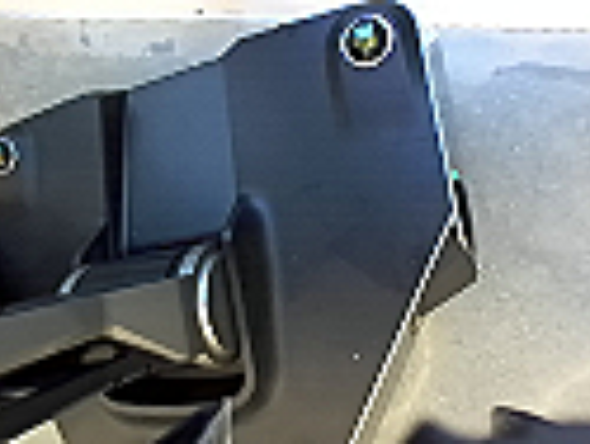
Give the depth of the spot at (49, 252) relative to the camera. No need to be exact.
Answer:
Maybe 23 inches.
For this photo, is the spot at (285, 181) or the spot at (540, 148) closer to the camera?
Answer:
The closer one is the spot at (285, 181).
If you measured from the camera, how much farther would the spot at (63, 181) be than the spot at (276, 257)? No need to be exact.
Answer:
The spot at (63, 181) sits 5 inches further back.
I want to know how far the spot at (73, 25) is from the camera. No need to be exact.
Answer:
Depth: 37 inches.
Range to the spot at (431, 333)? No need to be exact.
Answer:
Roughly 27 inches.
